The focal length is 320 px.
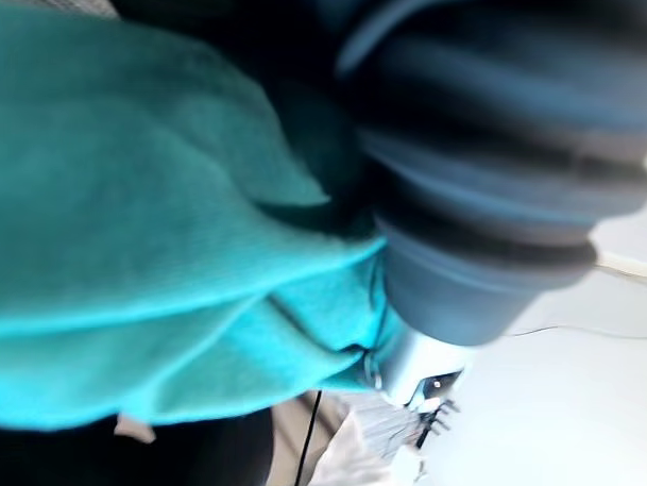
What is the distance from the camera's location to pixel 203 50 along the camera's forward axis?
0.336ft

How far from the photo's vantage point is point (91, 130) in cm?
9.0

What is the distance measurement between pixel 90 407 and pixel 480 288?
4.69 inches

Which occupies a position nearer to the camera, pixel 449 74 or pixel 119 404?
pixel 449 74

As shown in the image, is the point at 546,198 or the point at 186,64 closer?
the point at 546,198

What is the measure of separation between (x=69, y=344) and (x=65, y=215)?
3.3cm

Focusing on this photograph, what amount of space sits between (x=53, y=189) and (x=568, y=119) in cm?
12.3

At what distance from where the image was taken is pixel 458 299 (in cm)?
10.2

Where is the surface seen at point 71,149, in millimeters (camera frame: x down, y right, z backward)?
(-24, -65, -87)

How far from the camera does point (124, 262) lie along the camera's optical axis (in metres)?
0.08

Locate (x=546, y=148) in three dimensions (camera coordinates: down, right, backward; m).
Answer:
(-0.022, 0.052, -0.074)

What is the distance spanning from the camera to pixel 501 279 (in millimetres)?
87

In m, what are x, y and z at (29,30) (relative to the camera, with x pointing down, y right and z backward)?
(-0.056, -0.078, -0.089)

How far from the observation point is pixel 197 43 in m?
0.10

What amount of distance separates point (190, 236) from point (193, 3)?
0.242 ft

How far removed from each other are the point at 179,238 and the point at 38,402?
60 millimetres

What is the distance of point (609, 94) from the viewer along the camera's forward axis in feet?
0.21

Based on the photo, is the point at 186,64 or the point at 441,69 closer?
the point at 441,69

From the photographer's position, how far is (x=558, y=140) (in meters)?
0.07

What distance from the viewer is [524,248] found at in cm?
8.7

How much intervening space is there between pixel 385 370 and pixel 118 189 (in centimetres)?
11.7
